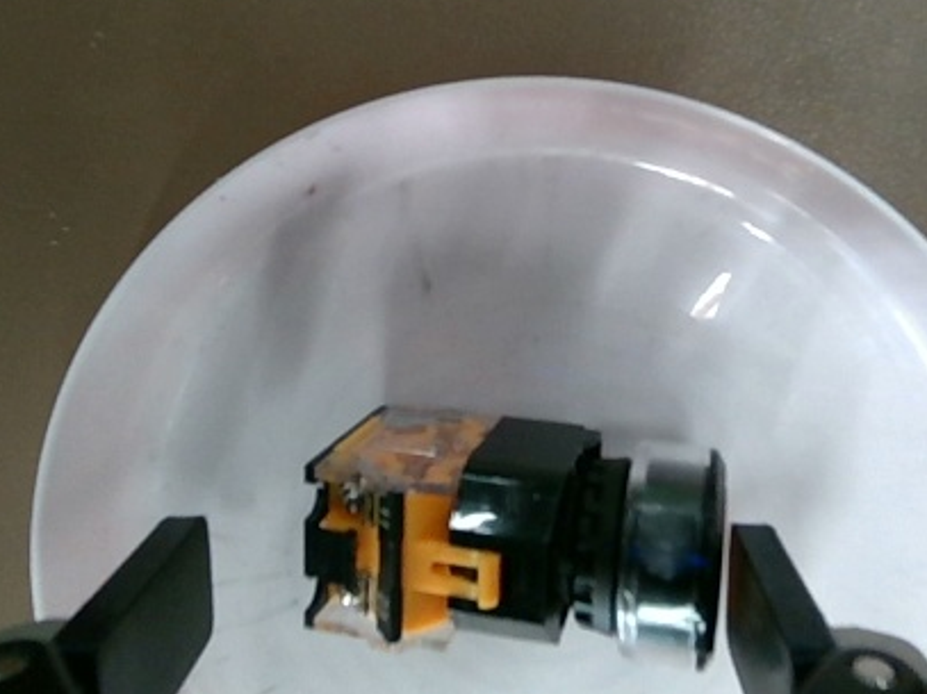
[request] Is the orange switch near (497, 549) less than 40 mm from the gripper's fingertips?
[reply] yes
